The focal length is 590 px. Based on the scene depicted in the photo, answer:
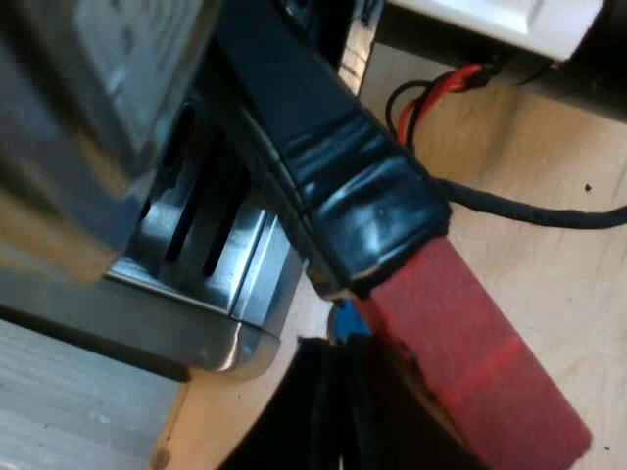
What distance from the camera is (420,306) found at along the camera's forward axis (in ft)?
0.379

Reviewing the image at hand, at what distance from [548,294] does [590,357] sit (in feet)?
0.127

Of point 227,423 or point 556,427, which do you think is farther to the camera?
point 227,423

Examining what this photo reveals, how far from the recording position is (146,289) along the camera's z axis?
23.2 centimetres

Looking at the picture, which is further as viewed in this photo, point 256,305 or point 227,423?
point 227,423

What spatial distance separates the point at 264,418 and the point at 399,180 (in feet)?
0.156

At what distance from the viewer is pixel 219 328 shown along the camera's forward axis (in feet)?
0.764

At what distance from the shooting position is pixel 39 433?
22.1cm

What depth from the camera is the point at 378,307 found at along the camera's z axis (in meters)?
0.114

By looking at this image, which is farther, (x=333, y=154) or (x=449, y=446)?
(x=333, y=154)

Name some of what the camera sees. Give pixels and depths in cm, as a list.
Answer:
- handle (333, 166): 10.7 cm
- slotted drip tray (211, 245): 23.9 cm
- wooden bench (549, 295): 31.6 cm

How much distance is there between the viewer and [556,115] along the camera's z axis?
340 mm

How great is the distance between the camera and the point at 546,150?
33.4 centimetres

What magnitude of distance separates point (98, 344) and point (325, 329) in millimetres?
109

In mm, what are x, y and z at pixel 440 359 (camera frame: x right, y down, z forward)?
(23, 21, 115)

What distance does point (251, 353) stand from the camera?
0.788 ft

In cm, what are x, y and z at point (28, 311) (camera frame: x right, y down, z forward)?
(-11.1, 2.4, 22.8)
